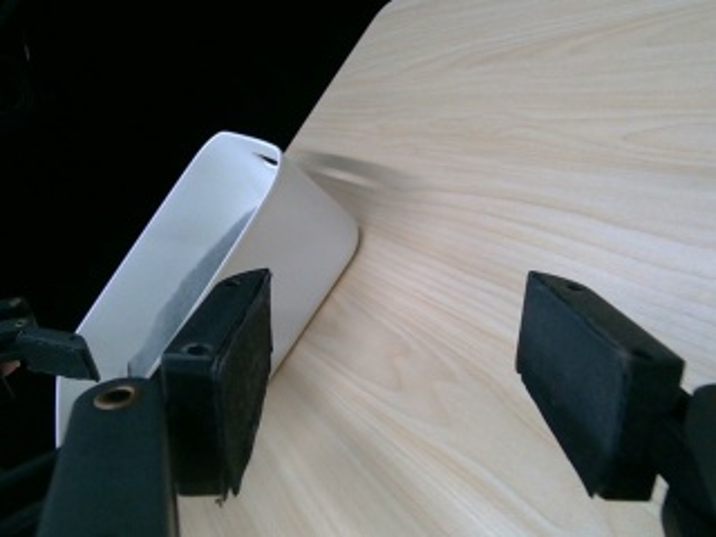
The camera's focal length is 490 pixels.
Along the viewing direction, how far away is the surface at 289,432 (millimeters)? About 338 mm
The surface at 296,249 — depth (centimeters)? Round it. About 34 cm
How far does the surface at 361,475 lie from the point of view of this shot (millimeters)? About 280 mm
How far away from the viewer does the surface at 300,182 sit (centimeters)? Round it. About 34 cm
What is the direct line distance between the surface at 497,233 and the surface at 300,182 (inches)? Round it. About 5 in
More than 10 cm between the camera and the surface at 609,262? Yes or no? Yes
